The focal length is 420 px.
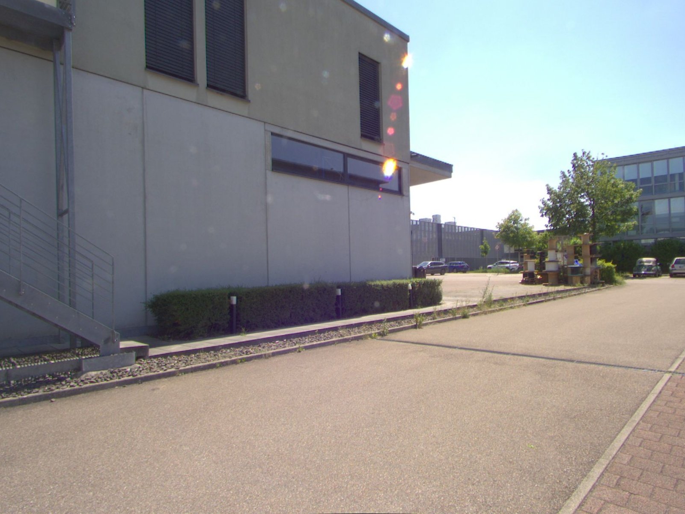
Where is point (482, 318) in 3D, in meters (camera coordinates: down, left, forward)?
(1.65, -3.94, 11.56)

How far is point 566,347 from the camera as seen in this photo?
7.05 meters

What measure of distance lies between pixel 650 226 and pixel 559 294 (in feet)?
96.3

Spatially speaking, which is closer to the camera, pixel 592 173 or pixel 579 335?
pixel 579 335

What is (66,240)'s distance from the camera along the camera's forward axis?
6879 mm

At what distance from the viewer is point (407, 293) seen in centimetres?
1247

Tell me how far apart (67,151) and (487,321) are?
968 cm

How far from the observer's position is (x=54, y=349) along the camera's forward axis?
21.4 ft

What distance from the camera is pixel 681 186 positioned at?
3851 cm

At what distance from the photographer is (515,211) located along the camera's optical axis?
4631 cm

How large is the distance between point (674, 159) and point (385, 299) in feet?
135

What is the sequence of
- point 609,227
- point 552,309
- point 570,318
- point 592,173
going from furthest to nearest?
point 592,173 > point 609,227 > point 552,309 > point 570,318

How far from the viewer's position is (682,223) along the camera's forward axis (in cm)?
3768

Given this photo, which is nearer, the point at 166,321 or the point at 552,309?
the point at 166,321

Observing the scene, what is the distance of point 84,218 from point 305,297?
459 centimetres

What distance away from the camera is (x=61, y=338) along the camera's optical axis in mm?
7482

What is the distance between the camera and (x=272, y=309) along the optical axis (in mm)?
9224

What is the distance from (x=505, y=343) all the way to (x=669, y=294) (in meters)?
15.0

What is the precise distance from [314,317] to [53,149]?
592 cm

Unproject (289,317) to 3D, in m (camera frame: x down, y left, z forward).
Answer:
(1.31, 1.18, 9.54)

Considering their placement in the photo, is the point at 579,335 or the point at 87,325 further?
the point at 579,335

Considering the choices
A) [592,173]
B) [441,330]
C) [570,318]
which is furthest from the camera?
[592,173]

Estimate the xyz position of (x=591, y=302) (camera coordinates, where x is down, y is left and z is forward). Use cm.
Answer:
(163, -934, 1532)
